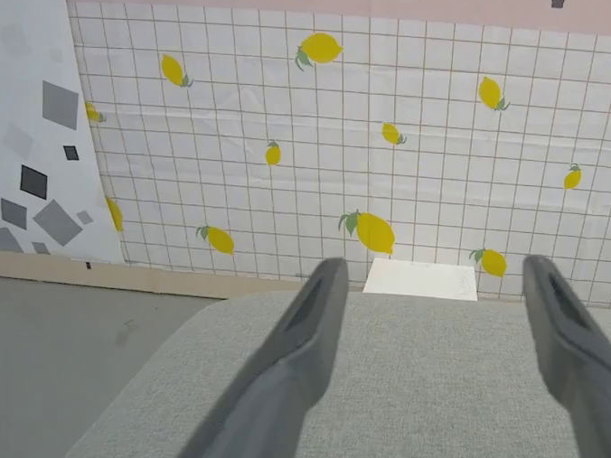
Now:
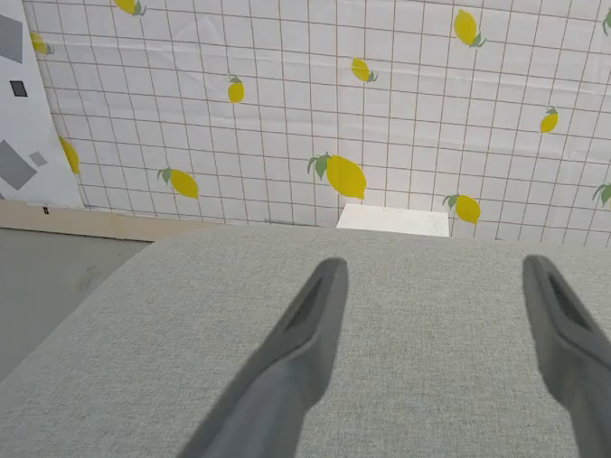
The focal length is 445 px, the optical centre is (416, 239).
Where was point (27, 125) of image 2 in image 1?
[76, 186]
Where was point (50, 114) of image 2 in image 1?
[98, 176]
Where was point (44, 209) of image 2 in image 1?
[87, 264]
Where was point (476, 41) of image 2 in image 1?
[501, 104]
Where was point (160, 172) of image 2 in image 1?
[198, 230]
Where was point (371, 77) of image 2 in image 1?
[401, 139]
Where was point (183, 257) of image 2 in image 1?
[232, 325]
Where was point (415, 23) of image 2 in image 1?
[442, 90]
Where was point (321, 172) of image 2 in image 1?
[351, 229]
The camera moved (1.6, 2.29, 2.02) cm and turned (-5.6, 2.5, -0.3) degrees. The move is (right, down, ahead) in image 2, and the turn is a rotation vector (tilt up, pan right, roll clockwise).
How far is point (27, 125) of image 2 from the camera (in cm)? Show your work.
Match in image 1: (76, 186)
Lens distortion: too large to triangulate
Estimated depth ≈ 88.5 cm
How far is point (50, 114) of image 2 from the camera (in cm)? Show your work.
Match in image 1: (98, 176)
Lens distortion: too large to triangulate
Estimated depth ≈ 87.1 cm
